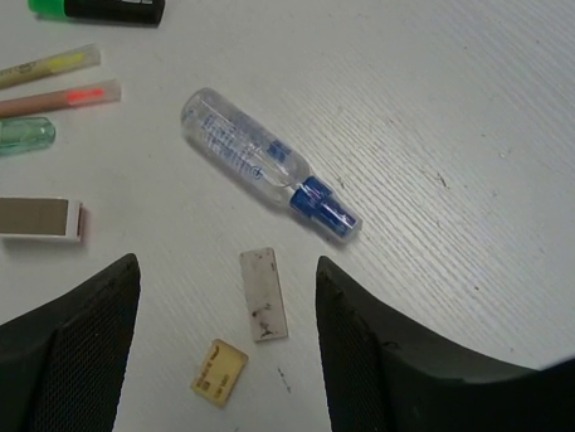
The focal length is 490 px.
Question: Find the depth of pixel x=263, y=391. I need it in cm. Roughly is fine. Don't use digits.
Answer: thirty centimetres

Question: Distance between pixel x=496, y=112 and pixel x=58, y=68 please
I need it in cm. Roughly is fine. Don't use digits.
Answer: thirty centimetres

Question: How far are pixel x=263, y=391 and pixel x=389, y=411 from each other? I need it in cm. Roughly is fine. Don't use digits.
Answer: twenty-four centimetres

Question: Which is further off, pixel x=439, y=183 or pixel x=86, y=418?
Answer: pixel x=439, y=183

